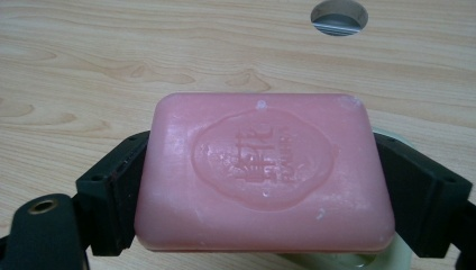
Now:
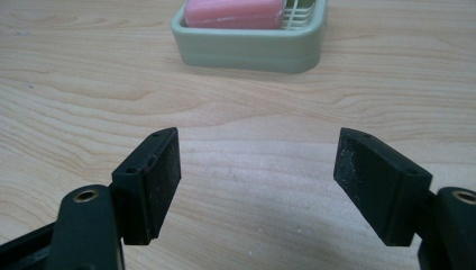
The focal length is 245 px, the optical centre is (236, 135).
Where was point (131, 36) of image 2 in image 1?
hidden
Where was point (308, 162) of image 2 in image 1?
out of view
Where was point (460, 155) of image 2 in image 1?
out of view
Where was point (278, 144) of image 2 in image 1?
out of view
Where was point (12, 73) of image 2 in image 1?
out of view
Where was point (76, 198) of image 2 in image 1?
on the gripper
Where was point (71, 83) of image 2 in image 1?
hidden
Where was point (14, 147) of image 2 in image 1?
out of view
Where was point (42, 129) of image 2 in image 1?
out of view
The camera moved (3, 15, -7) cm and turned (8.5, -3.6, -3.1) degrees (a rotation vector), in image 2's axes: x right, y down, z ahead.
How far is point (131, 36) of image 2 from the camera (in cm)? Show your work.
In image 1: hidden, so can't triangulate
Depth by eye ≈ 26.2 cm
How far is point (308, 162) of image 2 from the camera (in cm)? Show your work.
In image 1: out of view, so can't triangulate
Depth by eye ≈ 14.6 cm
